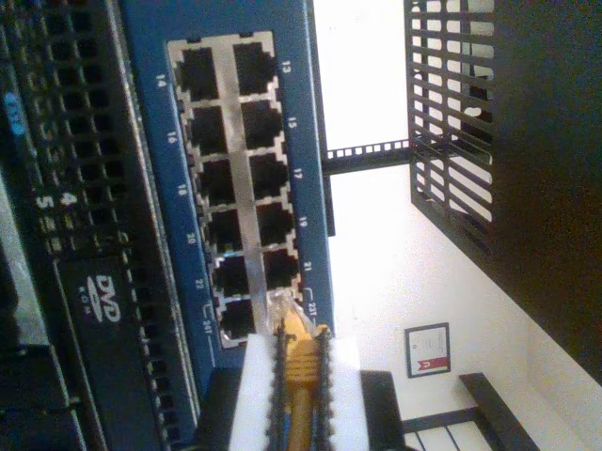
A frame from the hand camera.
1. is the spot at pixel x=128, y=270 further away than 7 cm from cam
yes
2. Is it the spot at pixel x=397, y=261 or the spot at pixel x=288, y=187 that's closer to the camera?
the spot at pixel x=288, y=187
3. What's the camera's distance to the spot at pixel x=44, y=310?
15 cm
